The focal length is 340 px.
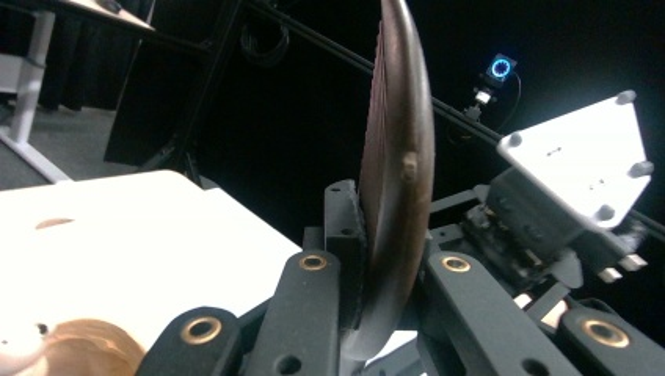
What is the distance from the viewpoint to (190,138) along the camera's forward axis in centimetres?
149.3

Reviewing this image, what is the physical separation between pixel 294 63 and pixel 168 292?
1.201m

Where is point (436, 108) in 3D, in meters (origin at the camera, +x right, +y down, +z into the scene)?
(0.356, -0.271, 1.164)

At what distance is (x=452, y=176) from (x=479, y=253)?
1132 mm

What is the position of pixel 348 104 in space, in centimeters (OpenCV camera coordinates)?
(6.4, -33.1, 134.3)

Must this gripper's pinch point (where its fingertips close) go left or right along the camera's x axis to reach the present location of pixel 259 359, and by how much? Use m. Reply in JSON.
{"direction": "left", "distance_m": 0.020}

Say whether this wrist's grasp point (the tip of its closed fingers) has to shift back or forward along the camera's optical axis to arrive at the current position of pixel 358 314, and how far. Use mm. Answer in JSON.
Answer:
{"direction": "back", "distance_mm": 33}

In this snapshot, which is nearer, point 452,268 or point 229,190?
point 452,268

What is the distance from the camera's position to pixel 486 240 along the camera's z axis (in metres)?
0.187

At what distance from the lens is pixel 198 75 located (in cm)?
138.9

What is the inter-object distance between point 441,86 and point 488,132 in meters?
0.234

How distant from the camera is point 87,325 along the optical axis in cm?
21.1

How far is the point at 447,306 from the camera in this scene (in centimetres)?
6.3

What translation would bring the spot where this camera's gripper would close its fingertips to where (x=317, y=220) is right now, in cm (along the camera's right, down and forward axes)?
(-7.6, 13.2, 137.4)

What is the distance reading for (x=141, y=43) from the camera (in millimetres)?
1327

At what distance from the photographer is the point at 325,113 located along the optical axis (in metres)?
1.385

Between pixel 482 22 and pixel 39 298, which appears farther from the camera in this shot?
pixel 482 22

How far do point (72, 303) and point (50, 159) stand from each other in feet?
5.299

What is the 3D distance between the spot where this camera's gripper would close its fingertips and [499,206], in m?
0.111

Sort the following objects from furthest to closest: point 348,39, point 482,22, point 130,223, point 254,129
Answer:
1. point 254,129
2. point 348,39
3. point 482,22
4. point 130,223

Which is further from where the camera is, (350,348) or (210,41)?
(210,41)

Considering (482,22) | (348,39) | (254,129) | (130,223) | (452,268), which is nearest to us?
(452,268)

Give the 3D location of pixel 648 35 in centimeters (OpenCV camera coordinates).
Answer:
(92.3, -44.8, 99.2)

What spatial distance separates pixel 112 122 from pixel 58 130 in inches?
14.50

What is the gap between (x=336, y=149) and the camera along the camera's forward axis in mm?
1398

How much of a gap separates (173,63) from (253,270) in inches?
50.00

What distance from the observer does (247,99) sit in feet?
4.923
